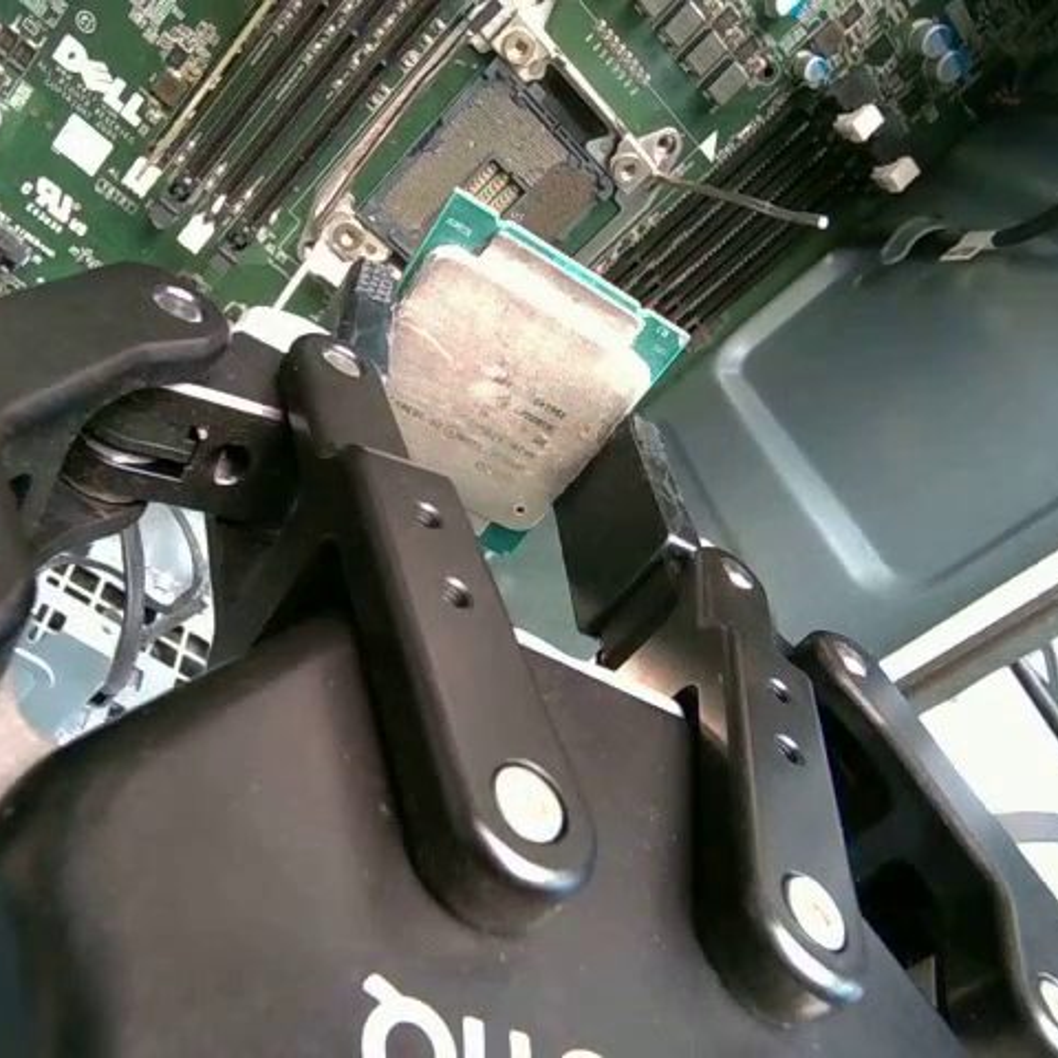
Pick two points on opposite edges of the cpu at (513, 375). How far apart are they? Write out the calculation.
Real span ≈ 4.5 cm
Endpoints: (398, 277), (595, 446)
Span in pixels = √((595 − 398)² + (446 − 277)²) = 260 px
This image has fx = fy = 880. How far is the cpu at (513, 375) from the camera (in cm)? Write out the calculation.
Depth = focal length × real span ÷ span in pixels = 880 × 4.5 ÷ 260 = 15.2 cm
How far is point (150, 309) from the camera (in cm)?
10.2
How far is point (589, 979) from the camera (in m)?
0.064
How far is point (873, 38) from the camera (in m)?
0.241
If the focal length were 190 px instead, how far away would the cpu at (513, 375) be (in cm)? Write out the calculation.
Depth = focal length × real span ÷ span in pixels = 190 × 4.5 ÷ 260 = 3.3 cm
